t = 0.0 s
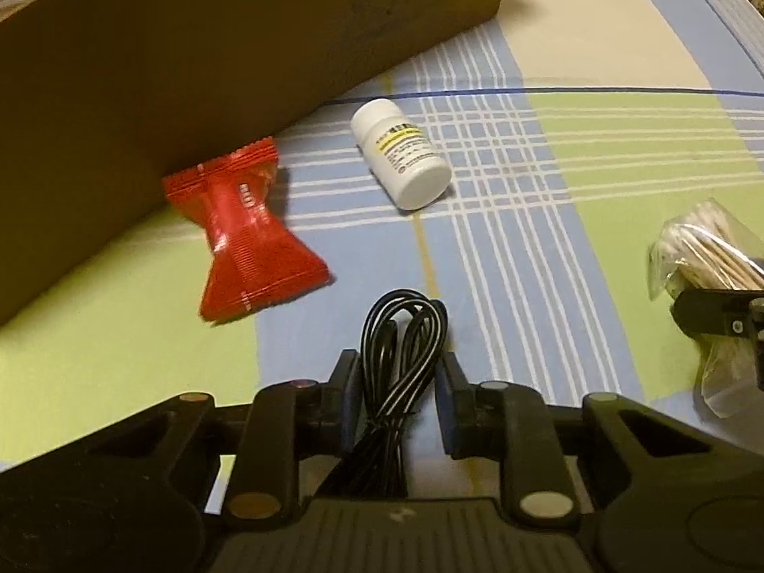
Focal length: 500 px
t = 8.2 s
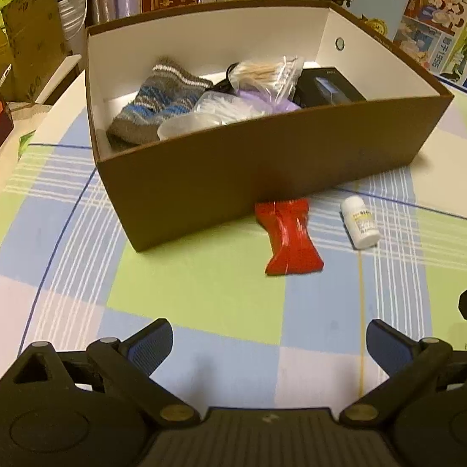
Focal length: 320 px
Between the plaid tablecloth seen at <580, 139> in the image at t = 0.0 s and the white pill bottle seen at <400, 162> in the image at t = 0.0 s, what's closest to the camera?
white pill bottle
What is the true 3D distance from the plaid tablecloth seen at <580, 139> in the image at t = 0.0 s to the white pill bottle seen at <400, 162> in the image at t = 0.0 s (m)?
0.108
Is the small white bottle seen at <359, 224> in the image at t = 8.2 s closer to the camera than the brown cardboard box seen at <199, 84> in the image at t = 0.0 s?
No.
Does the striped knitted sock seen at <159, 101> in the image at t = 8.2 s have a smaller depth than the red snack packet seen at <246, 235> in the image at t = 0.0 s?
No.
